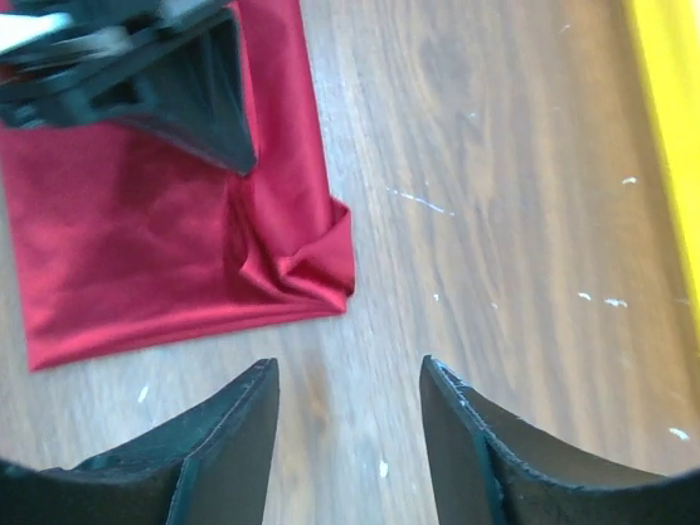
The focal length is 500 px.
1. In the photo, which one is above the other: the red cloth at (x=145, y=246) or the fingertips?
the red cloth at (x=145, y=246)
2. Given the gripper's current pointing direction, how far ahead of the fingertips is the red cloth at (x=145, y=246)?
4.7 in
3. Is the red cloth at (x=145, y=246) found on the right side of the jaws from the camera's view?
no
